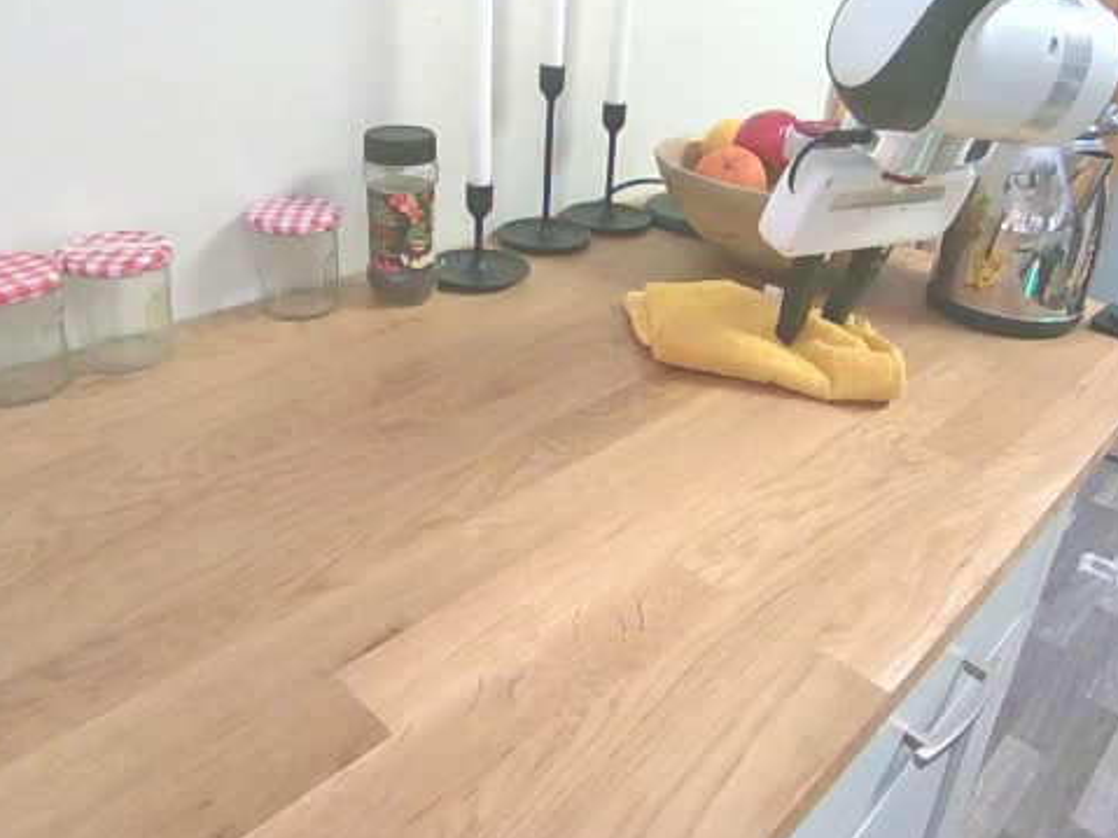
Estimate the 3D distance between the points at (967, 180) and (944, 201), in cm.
2.4
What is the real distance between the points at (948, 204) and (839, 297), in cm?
11.5
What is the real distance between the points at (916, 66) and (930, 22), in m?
0.02
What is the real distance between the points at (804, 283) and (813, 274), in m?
0.01
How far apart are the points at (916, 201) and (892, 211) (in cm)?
2.6
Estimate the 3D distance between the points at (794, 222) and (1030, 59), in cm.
18.6
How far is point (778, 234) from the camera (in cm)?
67.4
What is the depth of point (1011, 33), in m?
0.52
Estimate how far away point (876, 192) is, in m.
0.69
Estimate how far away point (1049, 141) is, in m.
0.57
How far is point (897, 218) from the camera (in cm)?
72.5
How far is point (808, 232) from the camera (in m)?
0.67
